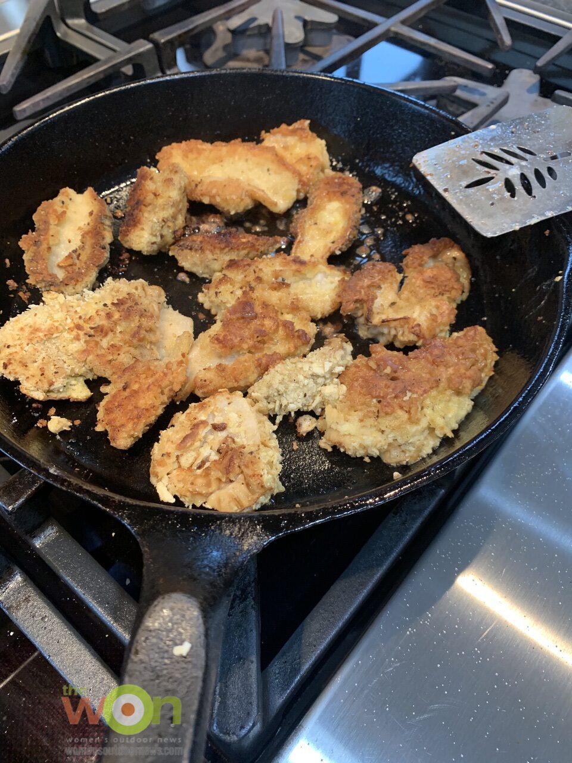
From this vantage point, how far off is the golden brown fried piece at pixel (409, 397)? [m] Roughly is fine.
0.33 m

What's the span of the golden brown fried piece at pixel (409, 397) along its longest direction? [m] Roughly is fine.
0.09 m

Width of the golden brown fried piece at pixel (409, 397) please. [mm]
52 mm

